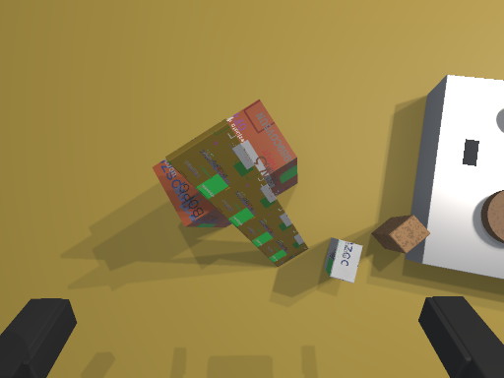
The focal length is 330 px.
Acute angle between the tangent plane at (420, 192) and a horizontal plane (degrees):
90
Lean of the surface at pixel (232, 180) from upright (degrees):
25
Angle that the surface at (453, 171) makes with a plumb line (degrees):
90
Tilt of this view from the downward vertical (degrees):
11
